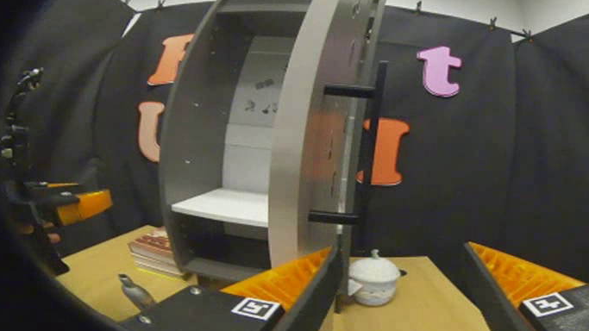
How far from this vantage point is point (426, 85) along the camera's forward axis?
3.376 ft

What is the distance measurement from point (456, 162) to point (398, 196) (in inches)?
11.82

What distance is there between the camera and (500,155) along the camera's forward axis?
950mm

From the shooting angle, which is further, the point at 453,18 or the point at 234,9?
the point at 453,18

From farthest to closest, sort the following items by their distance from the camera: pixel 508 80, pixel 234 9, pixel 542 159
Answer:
pixel 508 80 > pixel 542 159 > pixel 234 9

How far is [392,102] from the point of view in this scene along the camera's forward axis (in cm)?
105.2

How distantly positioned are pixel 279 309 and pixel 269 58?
2.943 feet

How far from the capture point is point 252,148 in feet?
2.85

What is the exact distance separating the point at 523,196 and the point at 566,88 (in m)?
0.58

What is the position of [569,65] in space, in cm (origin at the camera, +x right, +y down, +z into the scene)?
(104.4, -45.4, 59.3)

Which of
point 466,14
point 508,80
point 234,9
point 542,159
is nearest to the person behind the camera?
point 234,9

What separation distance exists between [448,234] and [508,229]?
0.30 m

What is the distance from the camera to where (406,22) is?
107.3cm

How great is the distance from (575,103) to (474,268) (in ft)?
3.63

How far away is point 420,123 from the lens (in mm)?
1027

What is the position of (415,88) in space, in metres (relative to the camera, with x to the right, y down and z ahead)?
(0.500, -0.377, 1.037)

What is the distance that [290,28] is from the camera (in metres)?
0.72

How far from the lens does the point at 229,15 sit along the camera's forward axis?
632mm

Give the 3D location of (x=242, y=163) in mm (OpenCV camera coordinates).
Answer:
(-169, -5, 874)

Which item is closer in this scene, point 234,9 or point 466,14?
point 234,9

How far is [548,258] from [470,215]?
1.371 ft

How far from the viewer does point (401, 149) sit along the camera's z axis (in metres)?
1.04

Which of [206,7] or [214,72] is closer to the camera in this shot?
[214,72]
